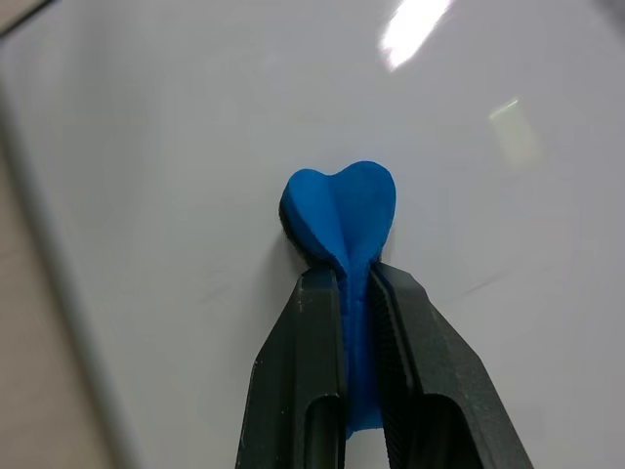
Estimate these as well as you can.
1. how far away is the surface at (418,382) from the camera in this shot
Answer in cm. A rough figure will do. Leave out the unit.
6
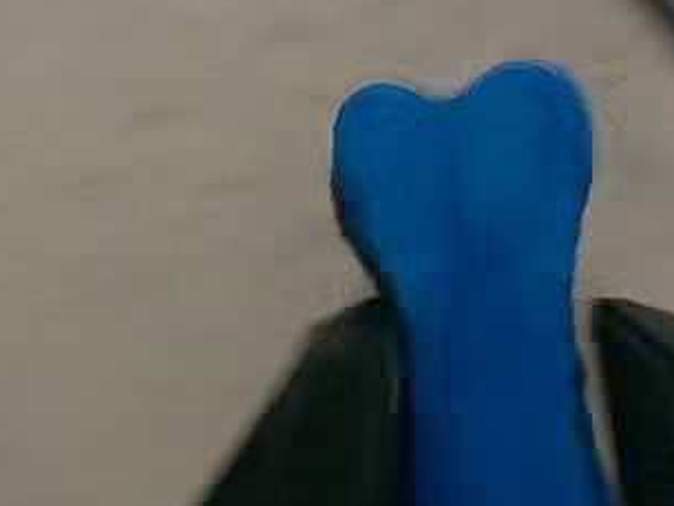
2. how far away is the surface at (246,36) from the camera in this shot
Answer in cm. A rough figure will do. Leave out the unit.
16
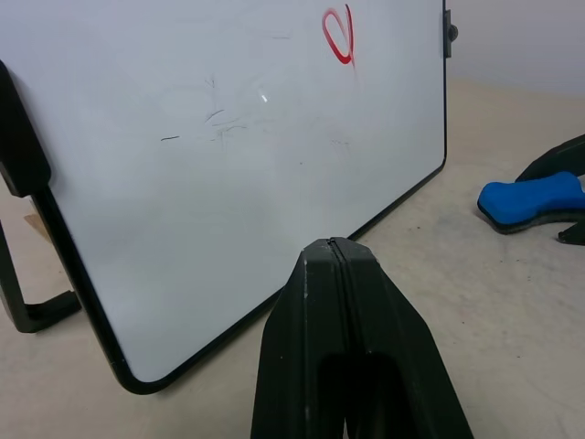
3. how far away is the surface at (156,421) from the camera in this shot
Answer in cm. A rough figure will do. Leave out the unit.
13
